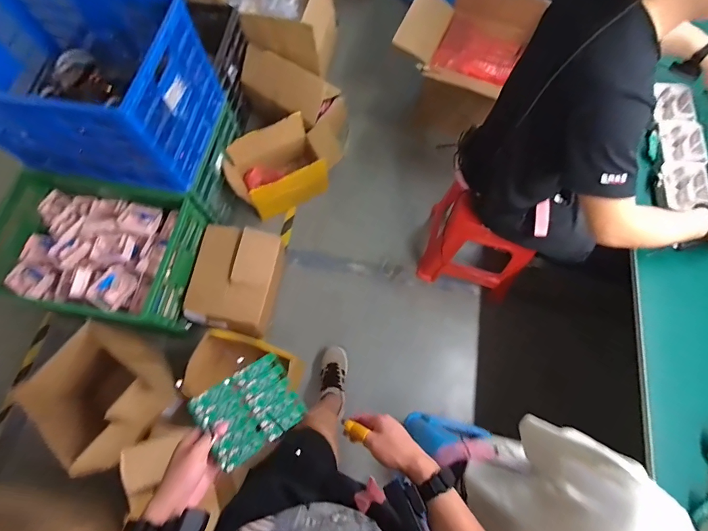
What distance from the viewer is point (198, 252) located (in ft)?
4.703

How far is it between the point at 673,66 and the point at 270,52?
1.432 metres

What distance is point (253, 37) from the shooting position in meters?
1.631

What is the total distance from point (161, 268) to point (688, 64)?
1.590 metres

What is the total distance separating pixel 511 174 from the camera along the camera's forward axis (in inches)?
34.23

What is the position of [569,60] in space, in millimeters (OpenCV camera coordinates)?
(388, -370, 675)

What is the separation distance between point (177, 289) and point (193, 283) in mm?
58

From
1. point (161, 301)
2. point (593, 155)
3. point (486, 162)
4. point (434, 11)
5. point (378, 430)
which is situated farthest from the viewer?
point (434, 11)

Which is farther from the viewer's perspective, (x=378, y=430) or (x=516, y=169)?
(x=516, y=169)

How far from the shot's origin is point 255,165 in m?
1.637

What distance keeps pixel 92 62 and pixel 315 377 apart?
4.517ft

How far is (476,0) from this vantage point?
1.461 metres

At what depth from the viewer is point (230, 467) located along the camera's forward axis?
54.8cm

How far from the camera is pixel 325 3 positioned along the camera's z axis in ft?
5.618

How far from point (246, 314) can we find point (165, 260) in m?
0.322

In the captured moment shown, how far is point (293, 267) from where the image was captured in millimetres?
1628

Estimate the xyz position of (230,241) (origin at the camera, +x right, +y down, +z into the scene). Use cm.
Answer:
(-47.6, -9.2, 144.6)

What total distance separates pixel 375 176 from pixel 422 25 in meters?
0.646

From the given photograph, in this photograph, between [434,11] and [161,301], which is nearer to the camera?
[161,301]

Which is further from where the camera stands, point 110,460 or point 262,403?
point 110,460

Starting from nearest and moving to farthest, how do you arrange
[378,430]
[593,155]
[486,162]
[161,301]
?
[378,430] → [593,155] → [486,162] → [161,301]

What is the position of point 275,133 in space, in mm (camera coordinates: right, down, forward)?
(-338, -568, 1609)

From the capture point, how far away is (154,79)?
105.0cm
